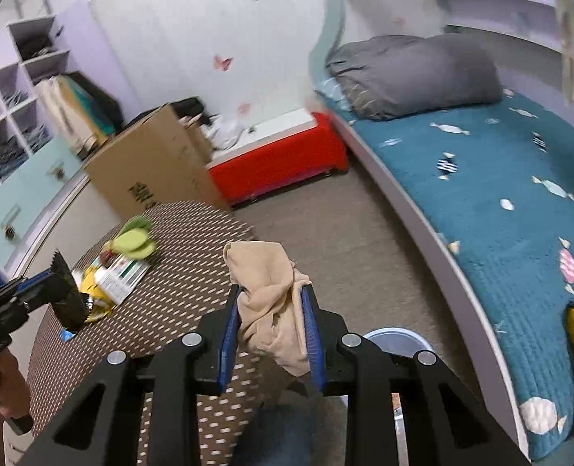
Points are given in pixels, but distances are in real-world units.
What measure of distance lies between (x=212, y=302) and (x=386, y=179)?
769 mm

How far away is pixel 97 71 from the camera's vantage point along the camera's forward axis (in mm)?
1031

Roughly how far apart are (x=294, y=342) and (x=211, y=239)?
257mm

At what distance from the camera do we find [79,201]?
0.866 metres

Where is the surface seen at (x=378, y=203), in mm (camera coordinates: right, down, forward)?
(483, -152, 1262)

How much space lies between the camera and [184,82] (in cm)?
131.7

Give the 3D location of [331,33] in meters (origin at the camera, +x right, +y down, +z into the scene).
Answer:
(0.297, -1.231, 1.190)

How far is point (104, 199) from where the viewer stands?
102.9 centimetres

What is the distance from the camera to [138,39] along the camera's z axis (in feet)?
3.377

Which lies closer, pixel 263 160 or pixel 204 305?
pixel 204 305

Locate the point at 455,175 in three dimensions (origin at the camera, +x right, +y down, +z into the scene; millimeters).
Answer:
(518, -174, 634)

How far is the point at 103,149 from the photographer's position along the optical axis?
911mm

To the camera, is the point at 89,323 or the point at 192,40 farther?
the point at 192,40

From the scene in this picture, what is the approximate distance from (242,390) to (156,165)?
41.35 inches

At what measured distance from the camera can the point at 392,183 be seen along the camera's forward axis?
767 millimetres

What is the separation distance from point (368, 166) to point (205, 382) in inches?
42.91

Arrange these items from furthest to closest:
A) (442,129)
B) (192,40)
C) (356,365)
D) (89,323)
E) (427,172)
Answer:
(192,40), (442,129), (427,172), (89,323), (356,365)

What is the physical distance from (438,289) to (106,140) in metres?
1.739

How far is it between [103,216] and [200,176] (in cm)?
55.4

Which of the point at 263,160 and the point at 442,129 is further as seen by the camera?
the point at 263,160

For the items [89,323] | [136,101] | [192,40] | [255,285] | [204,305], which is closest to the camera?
[255,285]

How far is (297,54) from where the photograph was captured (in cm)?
129.4

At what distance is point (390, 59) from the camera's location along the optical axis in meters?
0.905
